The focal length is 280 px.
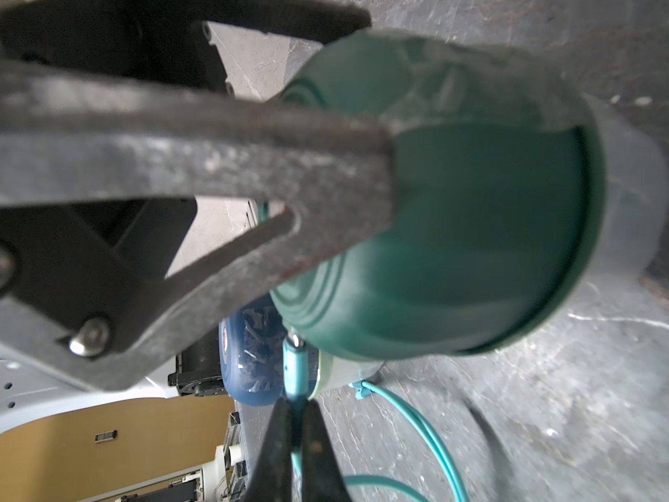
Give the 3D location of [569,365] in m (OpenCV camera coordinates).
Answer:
(0.092, 0.042, 0.123)

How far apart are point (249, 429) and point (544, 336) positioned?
68.5 cm

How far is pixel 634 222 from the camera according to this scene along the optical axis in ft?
0.35

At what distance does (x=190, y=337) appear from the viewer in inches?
2.29

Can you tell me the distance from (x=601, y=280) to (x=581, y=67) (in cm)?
7.5

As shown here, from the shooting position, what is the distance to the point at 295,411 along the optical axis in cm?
8.2

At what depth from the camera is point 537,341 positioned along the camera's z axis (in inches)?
5.23

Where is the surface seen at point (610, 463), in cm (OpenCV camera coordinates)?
(9.8, 7.1, 11.4)

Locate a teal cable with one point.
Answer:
(296, 369)

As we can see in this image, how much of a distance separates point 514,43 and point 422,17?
69mm

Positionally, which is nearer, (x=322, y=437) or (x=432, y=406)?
(x=322, y=437)

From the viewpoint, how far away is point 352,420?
10.34 inches

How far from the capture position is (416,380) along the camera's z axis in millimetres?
193

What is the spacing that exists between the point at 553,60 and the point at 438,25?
2.90 inches

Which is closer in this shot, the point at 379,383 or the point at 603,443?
the point at 603,443

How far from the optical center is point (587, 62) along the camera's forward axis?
0.12m

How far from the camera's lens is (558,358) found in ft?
0.41

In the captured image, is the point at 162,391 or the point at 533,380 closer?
the point at 533,380
